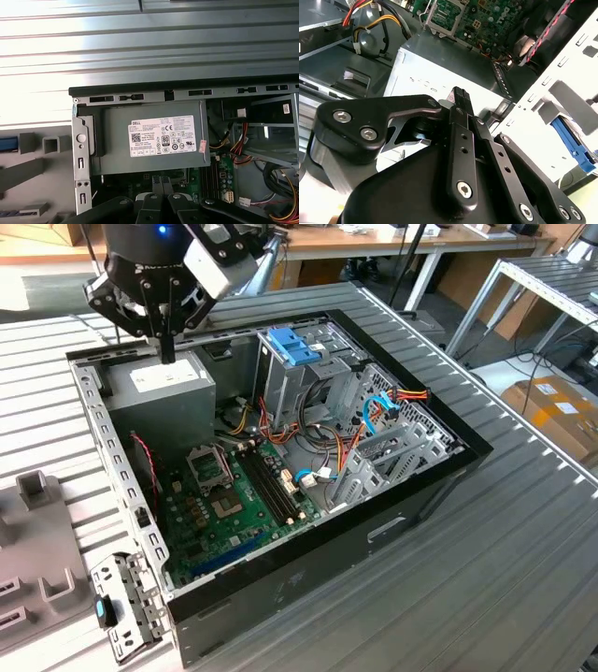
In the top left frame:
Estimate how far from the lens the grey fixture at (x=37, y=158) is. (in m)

0.356 metres

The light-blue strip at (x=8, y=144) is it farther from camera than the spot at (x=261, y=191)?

no

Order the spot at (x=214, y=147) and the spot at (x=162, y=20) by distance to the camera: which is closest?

the spot at (x=214, y=147)

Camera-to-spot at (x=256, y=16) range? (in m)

0.393 metres

